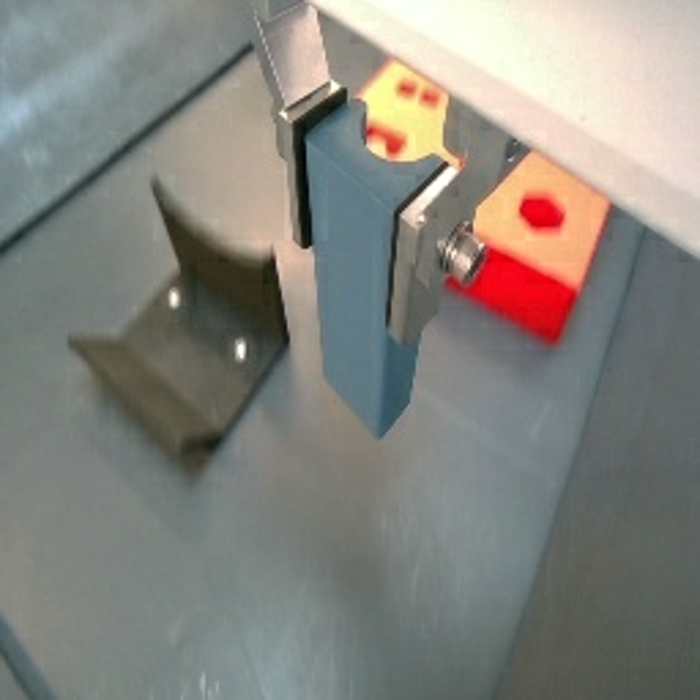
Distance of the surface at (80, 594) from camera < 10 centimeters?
Nope
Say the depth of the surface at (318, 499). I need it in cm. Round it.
~28 centimeters
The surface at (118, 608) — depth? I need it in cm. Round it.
~26 centimeters
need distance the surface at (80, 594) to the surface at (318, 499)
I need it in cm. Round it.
~15 centimeters
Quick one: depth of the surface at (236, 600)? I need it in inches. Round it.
~10 inches
